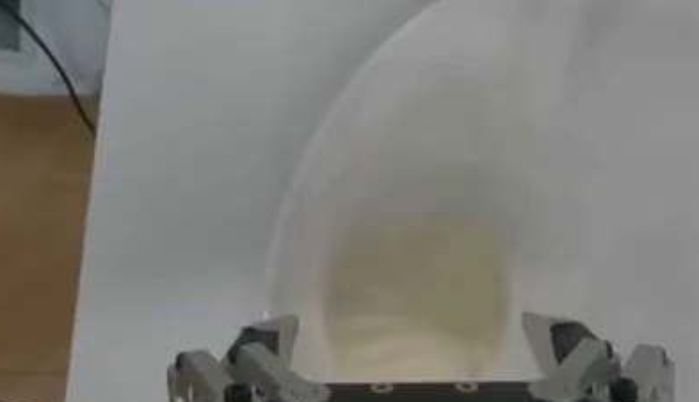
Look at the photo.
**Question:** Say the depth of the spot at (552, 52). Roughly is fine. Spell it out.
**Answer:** two hundred fifty millimetres

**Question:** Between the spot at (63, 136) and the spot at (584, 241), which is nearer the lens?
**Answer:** the spot at (584, 241)

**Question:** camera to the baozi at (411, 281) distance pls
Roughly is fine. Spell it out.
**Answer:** two hundred fifty-six millimetres

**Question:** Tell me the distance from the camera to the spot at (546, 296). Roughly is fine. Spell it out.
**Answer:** two hundred sixty-five millimetres

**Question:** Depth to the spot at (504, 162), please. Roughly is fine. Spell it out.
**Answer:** two hundred fifty-eight millimetres

